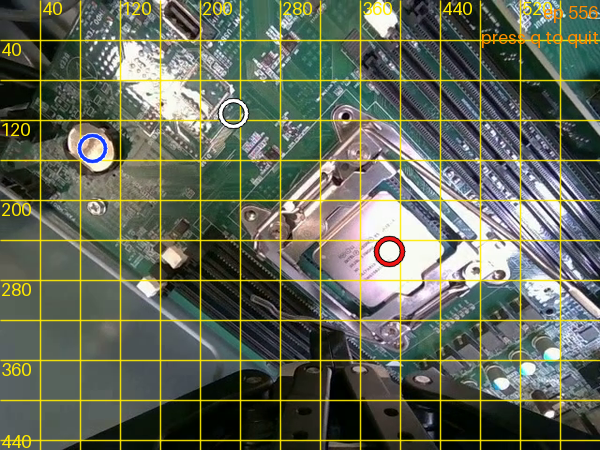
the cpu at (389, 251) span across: 4.3 cm.
